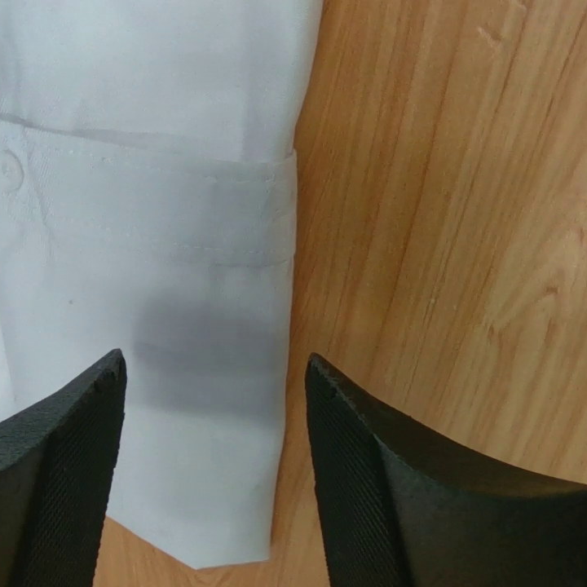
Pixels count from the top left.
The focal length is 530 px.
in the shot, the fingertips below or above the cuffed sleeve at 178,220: Below.
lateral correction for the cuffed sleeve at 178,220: Left: 1.0 cm.
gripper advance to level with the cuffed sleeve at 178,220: 2.9 cm.
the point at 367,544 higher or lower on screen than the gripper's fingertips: Lower.
